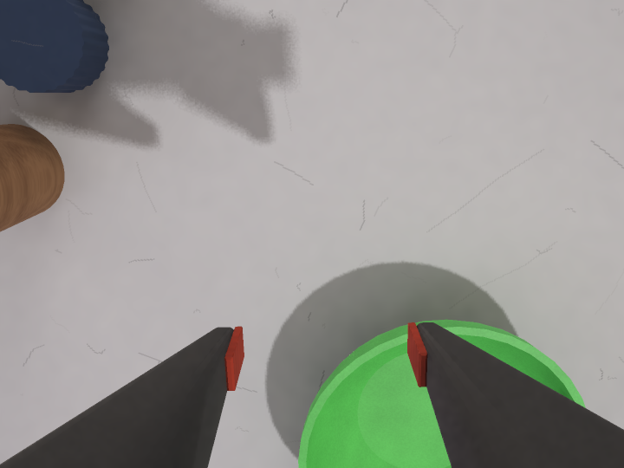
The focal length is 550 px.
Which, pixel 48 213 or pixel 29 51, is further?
pixel 48 213

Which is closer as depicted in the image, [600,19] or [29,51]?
[29,51]

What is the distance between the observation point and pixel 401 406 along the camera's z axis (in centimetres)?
24.0

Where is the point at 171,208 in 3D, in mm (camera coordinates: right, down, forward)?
(-57, -10, 220)

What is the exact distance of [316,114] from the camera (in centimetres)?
21.1

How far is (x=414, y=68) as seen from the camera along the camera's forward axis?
8.17 inches

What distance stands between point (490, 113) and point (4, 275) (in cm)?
20.7

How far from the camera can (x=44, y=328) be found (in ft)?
0.761

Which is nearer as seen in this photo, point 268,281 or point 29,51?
point 29,51

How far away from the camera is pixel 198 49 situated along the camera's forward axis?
0.205m

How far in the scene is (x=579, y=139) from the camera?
21.5cm

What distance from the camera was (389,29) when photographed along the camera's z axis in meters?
0.204

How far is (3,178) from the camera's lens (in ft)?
0.564

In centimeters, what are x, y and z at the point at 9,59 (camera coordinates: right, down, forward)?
(-10.0, -5.8, 18.1)

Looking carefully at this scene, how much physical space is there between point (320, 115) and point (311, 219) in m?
0.041

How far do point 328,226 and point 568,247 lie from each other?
0.100 meters

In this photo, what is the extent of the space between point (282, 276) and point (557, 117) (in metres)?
0.126
